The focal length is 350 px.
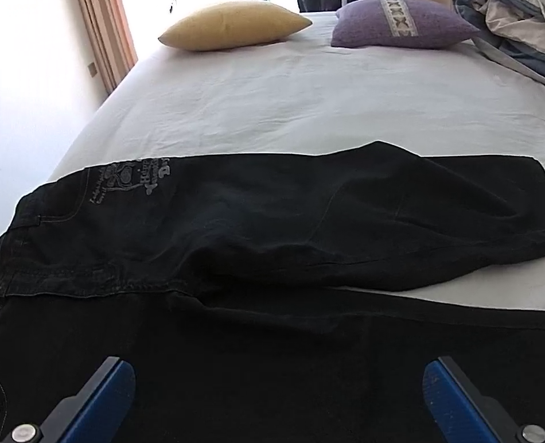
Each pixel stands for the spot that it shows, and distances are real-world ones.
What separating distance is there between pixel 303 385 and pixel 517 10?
115.1 cm

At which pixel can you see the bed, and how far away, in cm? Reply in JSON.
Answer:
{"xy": [334, 111], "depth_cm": 56.3}

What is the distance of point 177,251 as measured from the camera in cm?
34.9

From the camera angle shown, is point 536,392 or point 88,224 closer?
point 536,392

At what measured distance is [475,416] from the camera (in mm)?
69

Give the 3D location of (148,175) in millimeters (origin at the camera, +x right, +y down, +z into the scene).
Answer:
(-167, -65, 457)

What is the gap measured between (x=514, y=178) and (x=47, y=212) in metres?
0.638

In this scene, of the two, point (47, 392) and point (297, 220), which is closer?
point (47, 392)

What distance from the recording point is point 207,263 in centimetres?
32.1

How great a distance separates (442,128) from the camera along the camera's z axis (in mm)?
500

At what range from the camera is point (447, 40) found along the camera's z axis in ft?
2.823

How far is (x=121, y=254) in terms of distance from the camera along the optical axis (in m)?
0.364

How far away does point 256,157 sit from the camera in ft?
1.548

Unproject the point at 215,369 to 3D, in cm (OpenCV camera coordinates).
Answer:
(-4.6, 11.7, 26.2)

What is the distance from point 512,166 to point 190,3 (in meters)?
3.225

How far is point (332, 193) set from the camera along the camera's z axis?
1.310 feet

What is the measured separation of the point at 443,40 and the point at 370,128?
641mm

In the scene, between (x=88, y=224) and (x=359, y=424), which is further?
(x=88, y=224)
